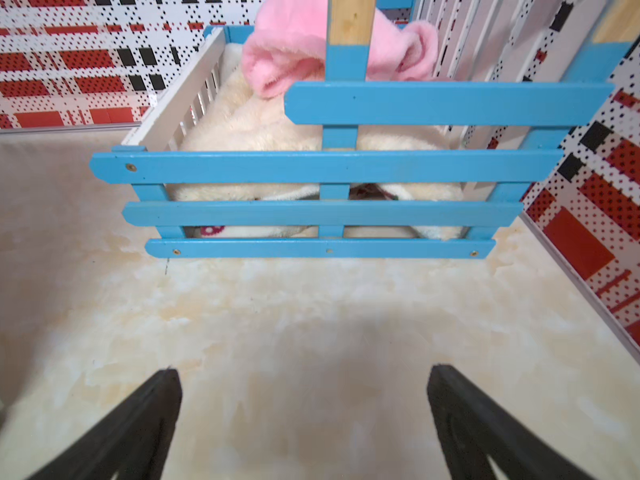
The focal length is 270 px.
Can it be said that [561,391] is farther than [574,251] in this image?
No

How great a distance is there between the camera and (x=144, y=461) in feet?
0.258

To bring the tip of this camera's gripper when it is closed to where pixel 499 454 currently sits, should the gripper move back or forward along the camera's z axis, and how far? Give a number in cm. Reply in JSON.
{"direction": "back", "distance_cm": 2.5}

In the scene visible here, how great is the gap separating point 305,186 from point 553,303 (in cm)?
21.5

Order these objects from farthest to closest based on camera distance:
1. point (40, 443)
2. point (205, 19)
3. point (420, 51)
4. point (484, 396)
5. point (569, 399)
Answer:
point (205, 19) → point (420, 51) → point (569, 399) → point (40, 443) → point (484, 396)

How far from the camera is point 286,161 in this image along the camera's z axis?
0.567 feet

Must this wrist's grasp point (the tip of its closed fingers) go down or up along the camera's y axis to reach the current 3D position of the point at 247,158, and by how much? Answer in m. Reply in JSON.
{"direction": "up", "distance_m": 0.098}

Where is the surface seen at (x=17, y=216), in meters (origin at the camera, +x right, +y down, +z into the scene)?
(-0.317, -0.023, 0.258)

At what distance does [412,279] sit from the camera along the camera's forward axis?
9.24 inches

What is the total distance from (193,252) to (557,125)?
26.6 centimetres

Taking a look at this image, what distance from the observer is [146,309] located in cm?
20.4

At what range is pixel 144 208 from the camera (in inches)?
7.52

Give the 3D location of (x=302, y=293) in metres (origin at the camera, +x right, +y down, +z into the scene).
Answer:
(-0.015, 0.041, 0.221)

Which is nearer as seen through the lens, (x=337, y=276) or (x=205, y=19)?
(x=337, y=276)

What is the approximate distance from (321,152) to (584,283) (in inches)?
11.81

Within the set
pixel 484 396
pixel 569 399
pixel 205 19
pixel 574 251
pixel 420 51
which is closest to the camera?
pixel 484 396

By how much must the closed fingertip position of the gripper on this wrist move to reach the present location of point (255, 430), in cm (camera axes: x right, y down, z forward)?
(-3.3, 5.8, 6.5)

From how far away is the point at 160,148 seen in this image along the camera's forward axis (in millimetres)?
191

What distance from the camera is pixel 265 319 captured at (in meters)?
0.205

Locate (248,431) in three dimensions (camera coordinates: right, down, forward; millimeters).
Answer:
(-44, 107, 161)

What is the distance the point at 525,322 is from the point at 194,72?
352mm

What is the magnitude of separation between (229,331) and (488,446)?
16.7cm

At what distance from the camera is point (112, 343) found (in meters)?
0.185

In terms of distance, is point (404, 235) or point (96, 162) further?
point (404, 235)

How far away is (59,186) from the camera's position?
0.956 ft

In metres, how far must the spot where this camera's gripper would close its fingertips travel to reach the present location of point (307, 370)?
0.095

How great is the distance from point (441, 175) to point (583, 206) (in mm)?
212
